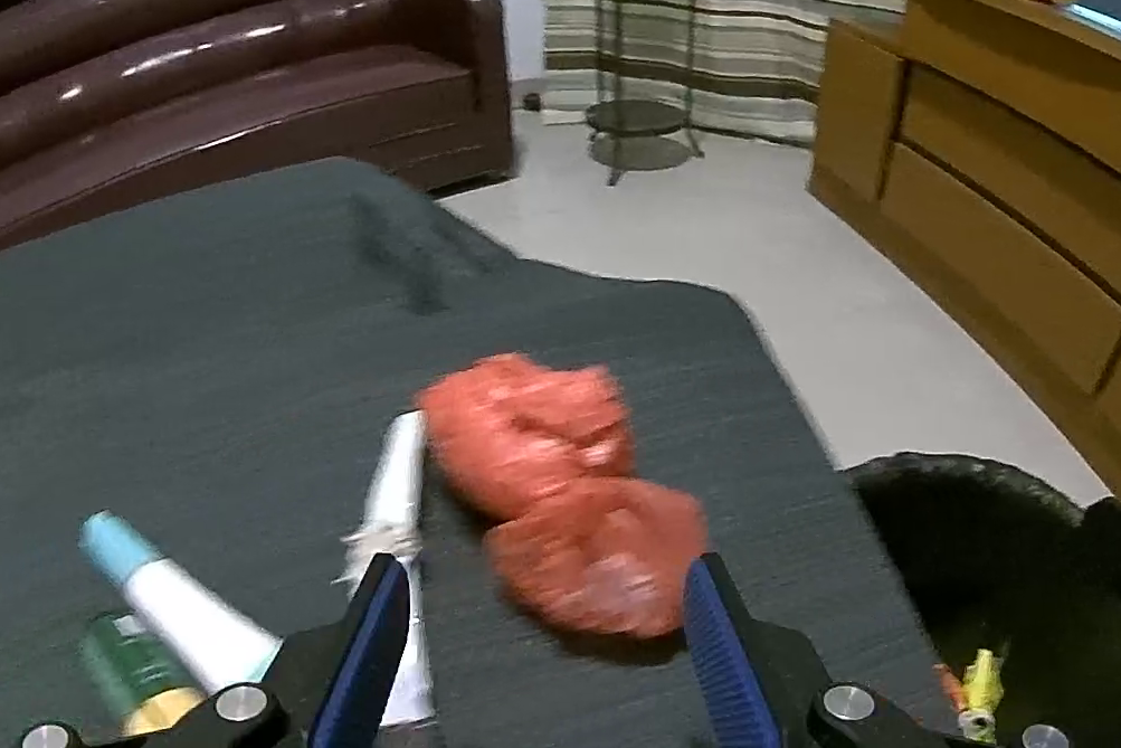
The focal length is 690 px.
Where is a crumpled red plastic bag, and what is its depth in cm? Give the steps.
Position in the image: (569, 508)
Edges: (587, 634), (601, 478)
Size in pixels = √((601 - 587)² + (634 - 478)²) = 157 px
Physical size ≈ 4.0 cm
Depth = focal length × physical size / size in pixels = 690 × 4.0 / 157 = 17.6 cm
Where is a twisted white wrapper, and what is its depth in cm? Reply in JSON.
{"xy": [398, 485], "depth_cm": 20.2}
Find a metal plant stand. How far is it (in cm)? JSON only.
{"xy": [642, 120], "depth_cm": 175.8}
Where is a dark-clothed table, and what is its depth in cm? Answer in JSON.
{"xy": [102, 374], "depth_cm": 26.6}
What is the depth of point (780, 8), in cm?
163.4
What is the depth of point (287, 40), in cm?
160.9
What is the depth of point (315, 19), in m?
1.62
